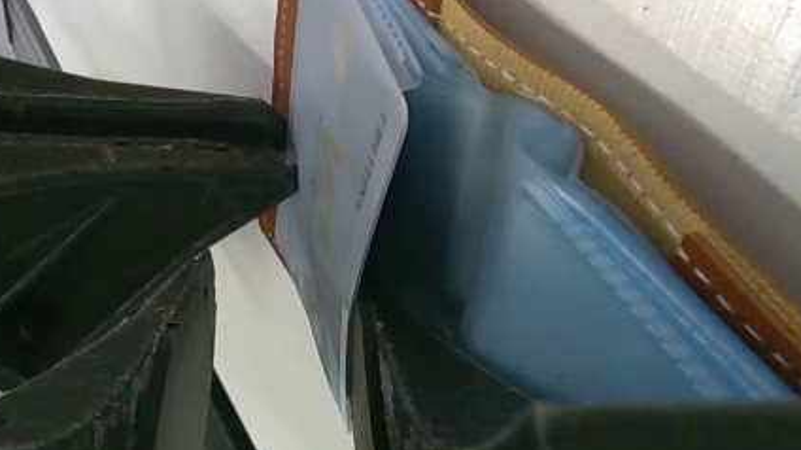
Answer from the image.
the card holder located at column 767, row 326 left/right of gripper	Right
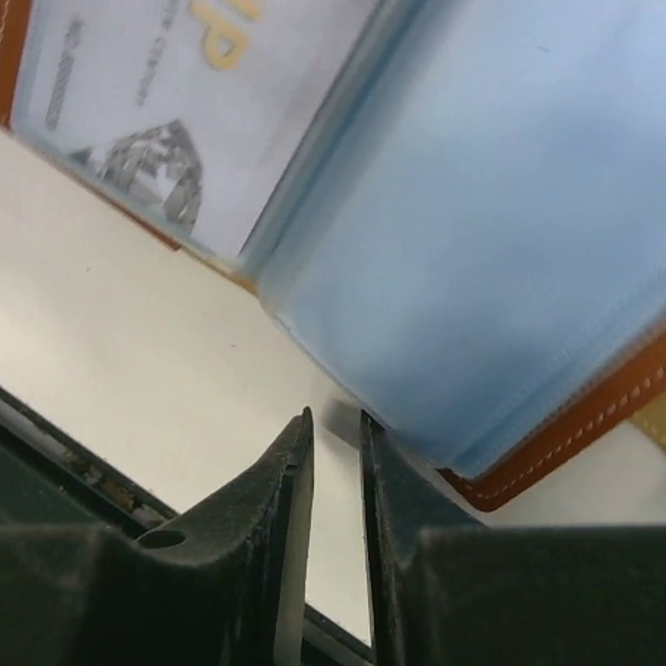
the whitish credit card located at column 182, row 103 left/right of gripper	Left
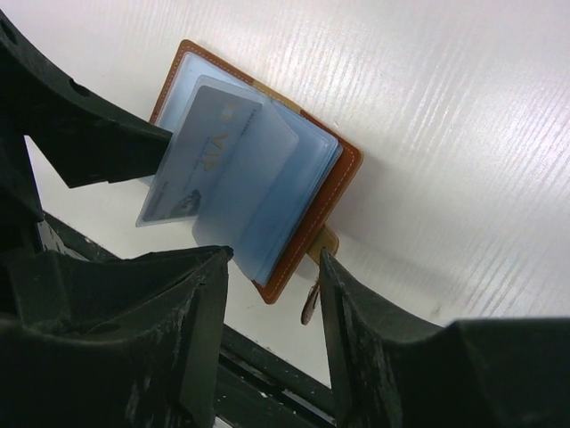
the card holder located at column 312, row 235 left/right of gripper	Right
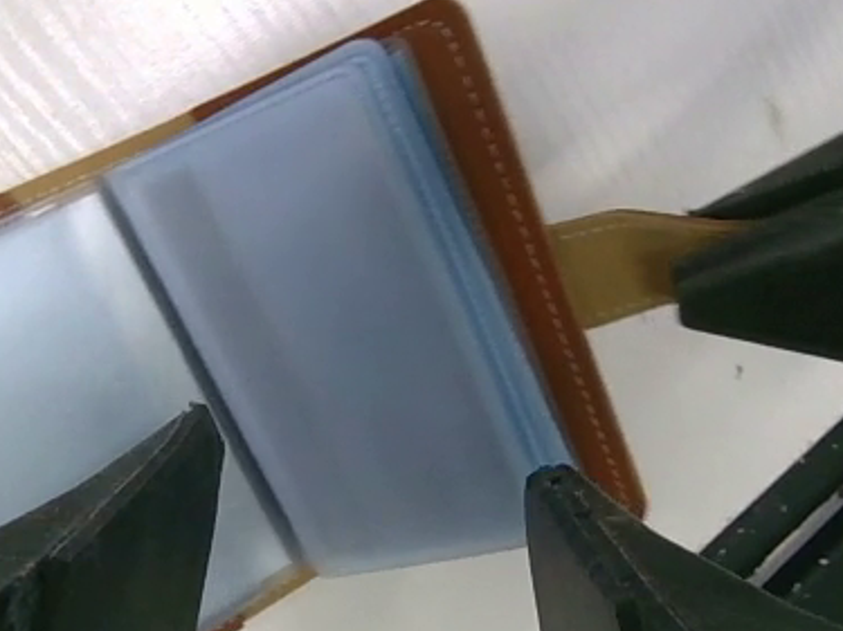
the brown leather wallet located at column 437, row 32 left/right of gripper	Right
